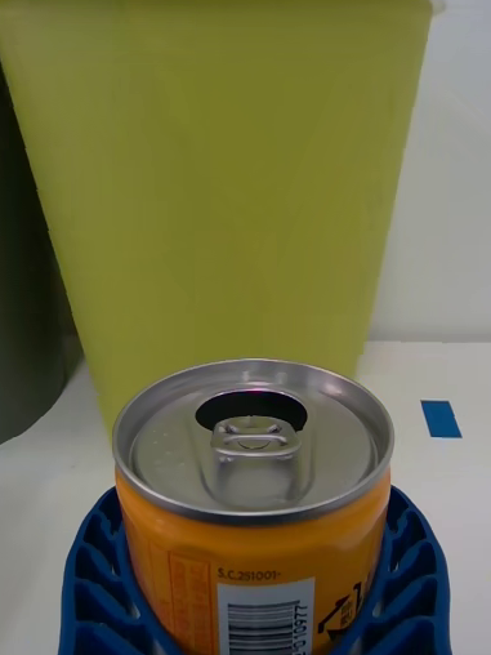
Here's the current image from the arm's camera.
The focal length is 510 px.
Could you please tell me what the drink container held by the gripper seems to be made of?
Metal, likely aluminum
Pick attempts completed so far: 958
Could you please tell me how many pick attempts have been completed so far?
958 pick attempts
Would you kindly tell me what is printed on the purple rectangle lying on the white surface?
The small rectangle on the white surface is actually blue, not purple, and no print is visible on it.
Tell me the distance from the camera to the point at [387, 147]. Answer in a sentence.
From the lens, the point at [387, 147] is about 20.6 cm away.
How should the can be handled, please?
Keep it upright and grip gently
